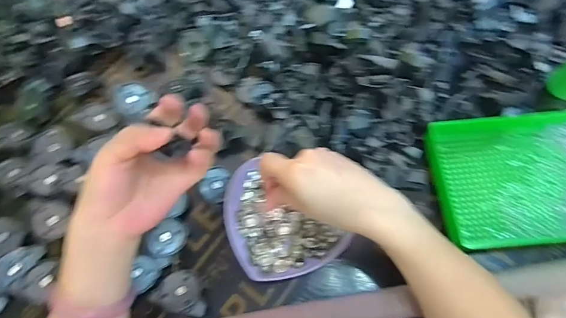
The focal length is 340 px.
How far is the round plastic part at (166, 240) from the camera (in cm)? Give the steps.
Endpoints: (145, 237), (187, 237)
Real span ~ 4.9 cm
Span in pixels = 187 - 145 = 42 px
Depth = focal length * real span / span in pixels = 340 * 4.9 / 42 = 39.7 cm
